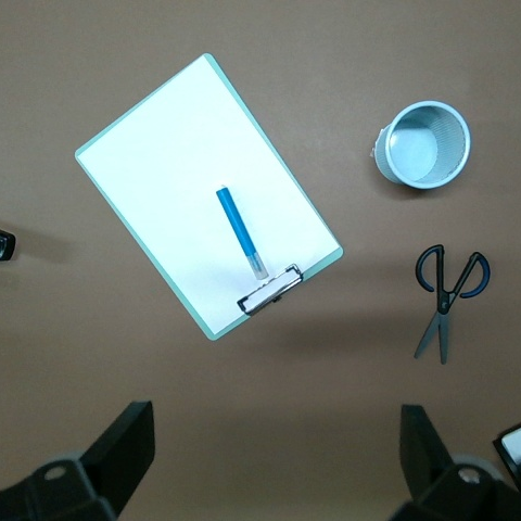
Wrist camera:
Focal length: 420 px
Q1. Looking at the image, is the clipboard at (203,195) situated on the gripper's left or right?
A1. left

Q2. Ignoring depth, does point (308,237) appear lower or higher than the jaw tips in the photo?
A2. higher

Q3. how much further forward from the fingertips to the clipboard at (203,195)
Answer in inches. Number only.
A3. 15.9

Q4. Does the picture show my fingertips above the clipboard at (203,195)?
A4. no

